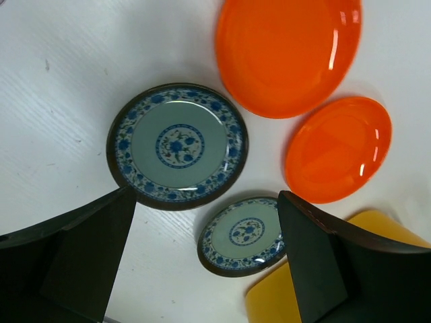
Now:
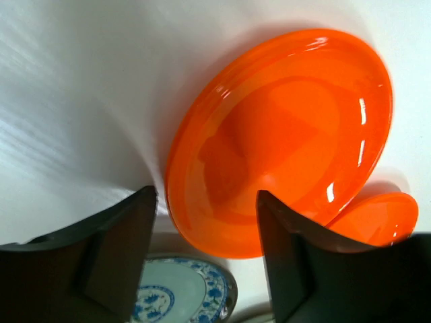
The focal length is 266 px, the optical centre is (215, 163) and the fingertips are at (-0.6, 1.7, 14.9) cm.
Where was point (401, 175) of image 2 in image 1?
[374, 90]
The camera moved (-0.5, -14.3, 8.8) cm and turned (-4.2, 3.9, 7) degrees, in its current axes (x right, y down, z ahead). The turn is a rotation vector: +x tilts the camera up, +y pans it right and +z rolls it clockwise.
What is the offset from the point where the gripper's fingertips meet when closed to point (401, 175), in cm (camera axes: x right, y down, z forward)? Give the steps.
In image 1: (374, 90)
Lens distortion: small
With the camera's turn undone = (374, 90) rotated by (4.2, -3.9, -7) degrees = (343, 54)
Shift in y = 54 - 175 = -121 px
Pixels from centre = 54 - 163 = -109 px
Depth = (focal length * move down - pixels from centre * move ahead) / shift = (266 * (-14.3) - (-109) * 8.8) / (-121) = (-3803.8 - (-959.2)) / (-121) = -2844.6 / (-121) = 23.5 cm
Right of the camera ~ 16.7 cm
Down from the camera ~ 1.0 cm
From the fingertips = (right, down, depth) - fingertips = (16.7, 1.0, 23.5) - (-0.6, 1.7, 14.9) = (17.3, -0.7, 8.6) cm
Between the fingers? no
